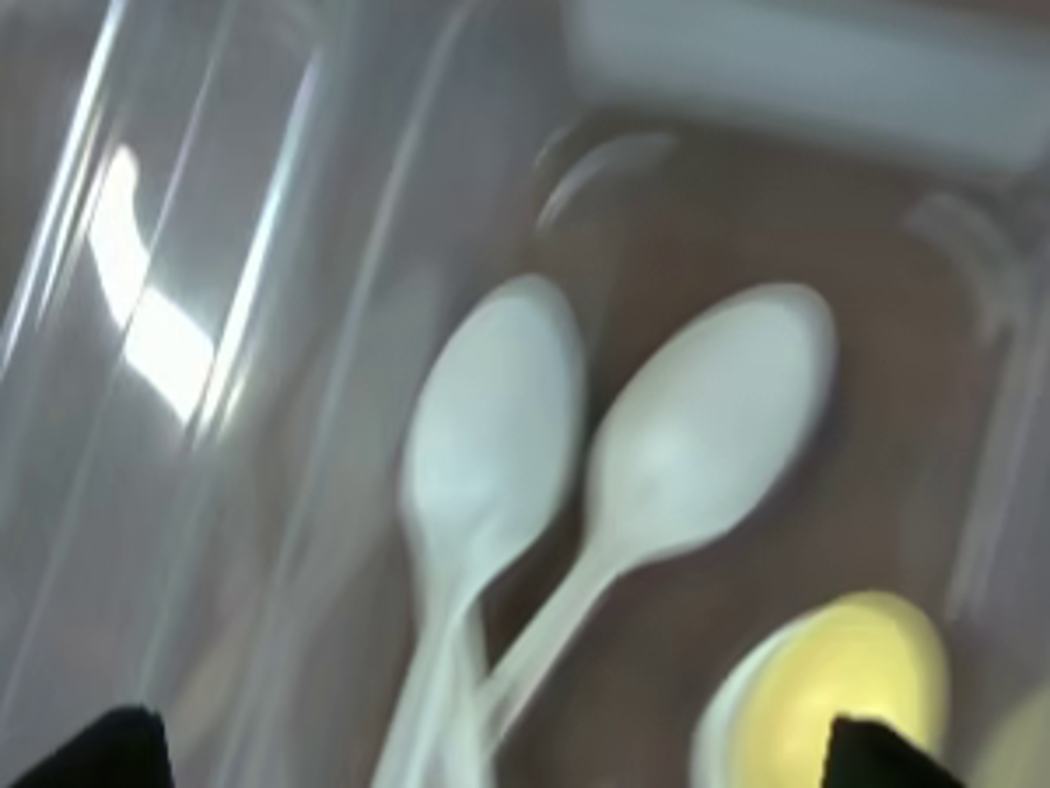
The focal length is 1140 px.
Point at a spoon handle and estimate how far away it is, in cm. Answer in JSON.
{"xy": [540, 646], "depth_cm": 24.1}
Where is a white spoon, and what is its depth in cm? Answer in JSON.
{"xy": [491, 443], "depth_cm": 23.4}
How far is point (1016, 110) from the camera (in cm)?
20.1
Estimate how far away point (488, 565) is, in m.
0.240
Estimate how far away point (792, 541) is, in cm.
23.8
